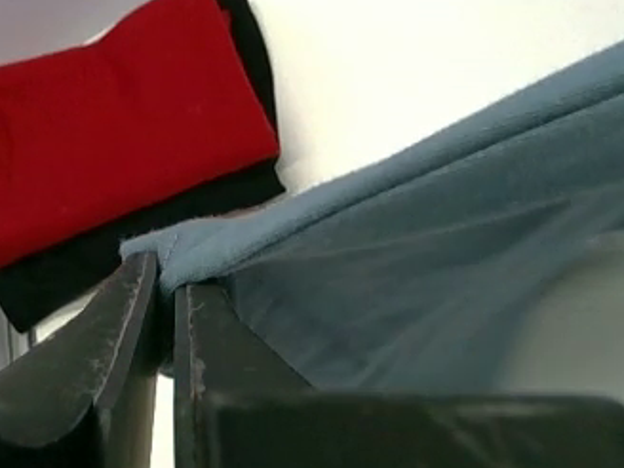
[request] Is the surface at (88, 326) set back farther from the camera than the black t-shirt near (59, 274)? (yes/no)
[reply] No
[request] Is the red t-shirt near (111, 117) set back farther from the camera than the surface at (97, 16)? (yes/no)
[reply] No
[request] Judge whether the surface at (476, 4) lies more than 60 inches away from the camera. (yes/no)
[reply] No
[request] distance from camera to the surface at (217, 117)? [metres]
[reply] About 0.589 metres
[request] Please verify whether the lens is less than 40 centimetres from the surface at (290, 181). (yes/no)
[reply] No
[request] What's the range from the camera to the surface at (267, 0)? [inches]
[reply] About 29.3 inches
